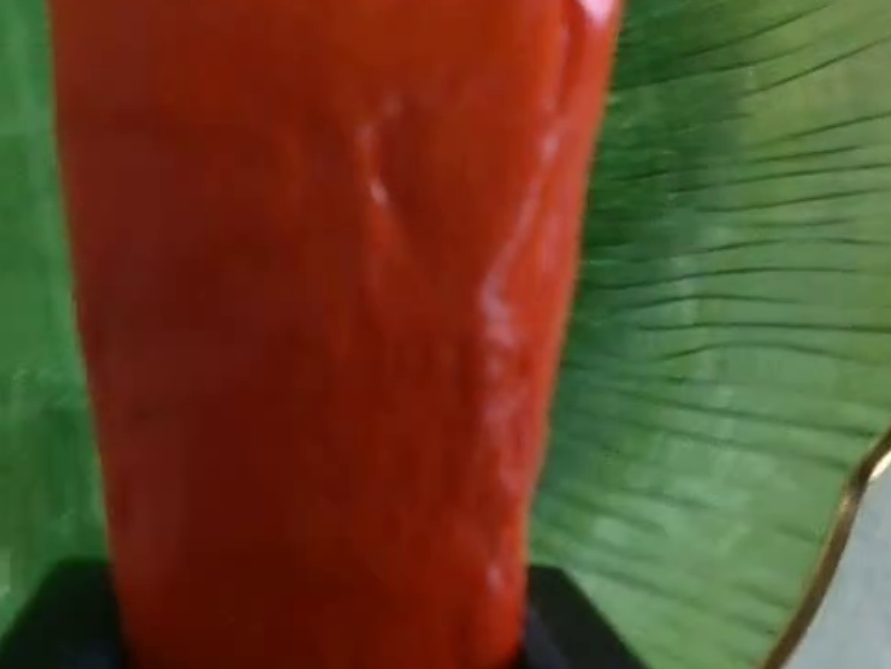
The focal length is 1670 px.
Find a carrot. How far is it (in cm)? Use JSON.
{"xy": [341, 145], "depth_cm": 8.1}
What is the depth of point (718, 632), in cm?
22.6
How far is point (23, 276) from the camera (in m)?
0.231
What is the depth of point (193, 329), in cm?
8.4
